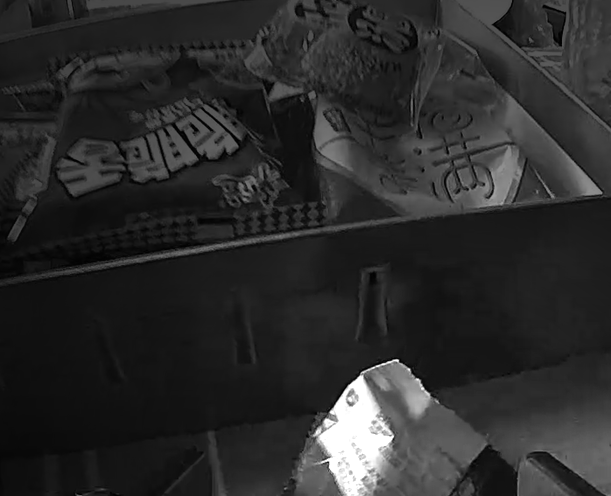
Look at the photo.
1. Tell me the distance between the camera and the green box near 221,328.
16.7 centimeters
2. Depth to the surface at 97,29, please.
30.1 centimeters
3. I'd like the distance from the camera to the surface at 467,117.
22.0 centimeters
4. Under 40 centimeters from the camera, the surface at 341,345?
Yes
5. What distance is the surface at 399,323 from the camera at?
17.8 centimeters
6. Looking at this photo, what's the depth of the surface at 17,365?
16.1 centimeters
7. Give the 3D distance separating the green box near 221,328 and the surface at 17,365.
5.7 centimeters
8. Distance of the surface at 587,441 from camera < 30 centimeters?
Yes
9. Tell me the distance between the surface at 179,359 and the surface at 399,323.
6.1 centimeters
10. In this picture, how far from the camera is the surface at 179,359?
17.1 centimeters
